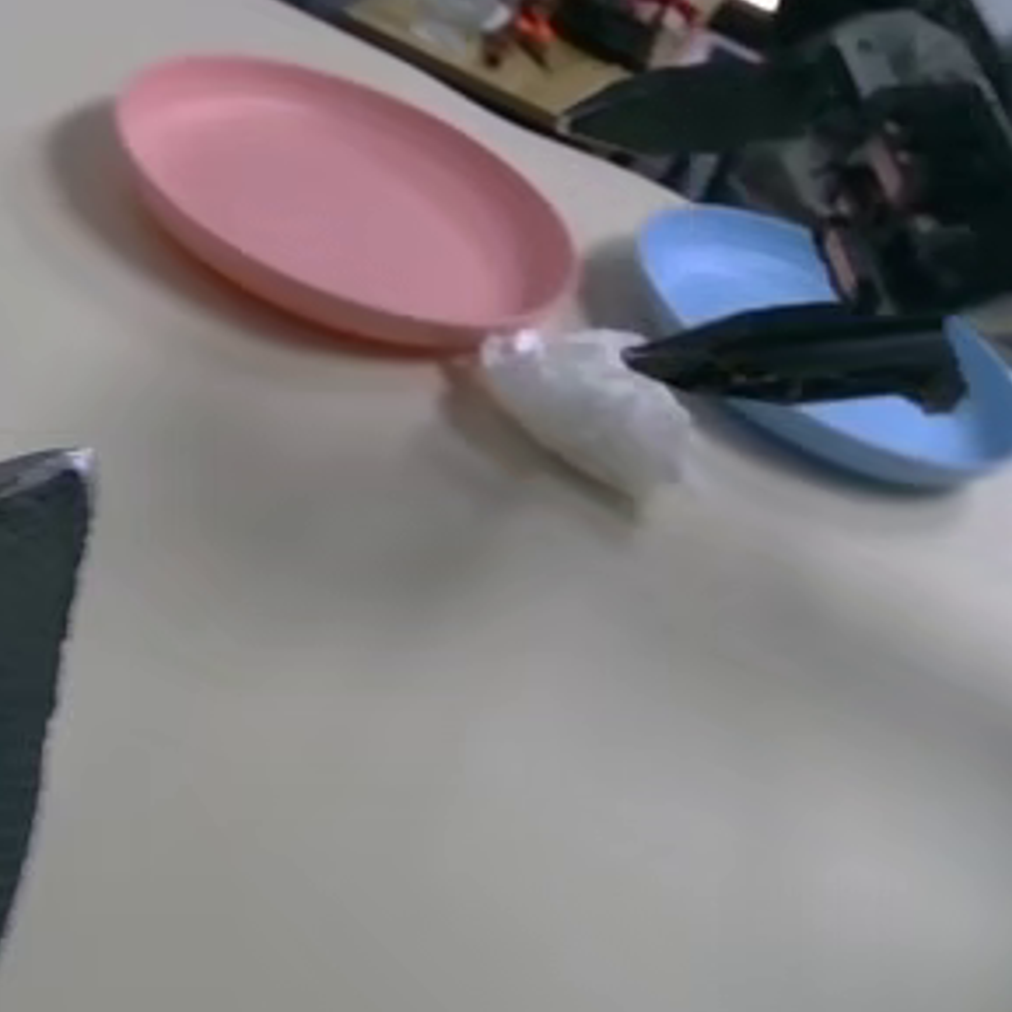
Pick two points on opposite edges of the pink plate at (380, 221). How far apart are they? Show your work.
Real size ≈ 18.2 cm
Opposite edges: (120, 110), (557, 297)
Size in the image = √((557 - 120)² + (297 - 110)²) = 475 px
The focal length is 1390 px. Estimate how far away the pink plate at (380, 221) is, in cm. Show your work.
Depth = focal length · real size / size in the image = 1390 · 18.2 / 475 = 53.3 cm
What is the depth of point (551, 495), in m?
0.454
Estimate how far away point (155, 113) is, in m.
0.544
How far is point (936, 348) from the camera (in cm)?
36.5
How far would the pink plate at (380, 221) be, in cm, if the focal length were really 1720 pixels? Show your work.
Depth = focal length · real size / size in the image = 1720 · 18.2 / 475 = 65.9 cm
